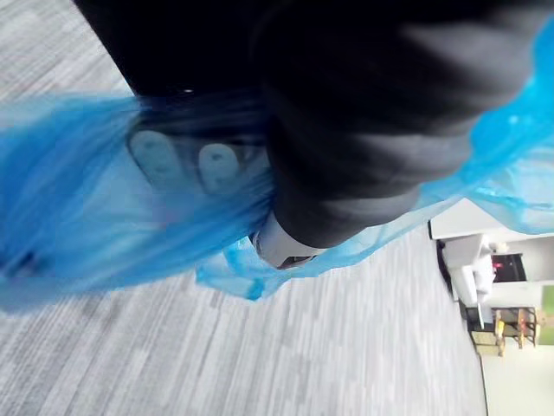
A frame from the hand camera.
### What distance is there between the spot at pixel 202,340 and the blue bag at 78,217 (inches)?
roughly 30.8 inches

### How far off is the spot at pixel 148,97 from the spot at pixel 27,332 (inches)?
roughly 25.9 inches

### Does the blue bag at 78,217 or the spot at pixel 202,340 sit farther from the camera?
the spot at pixel 202,340

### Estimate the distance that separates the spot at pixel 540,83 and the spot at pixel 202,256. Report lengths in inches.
roughly 5.8 inches

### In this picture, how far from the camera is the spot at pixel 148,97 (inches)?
roughly 2.8 inches

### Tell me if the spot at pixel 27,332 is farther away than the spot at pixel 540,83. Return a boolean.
true

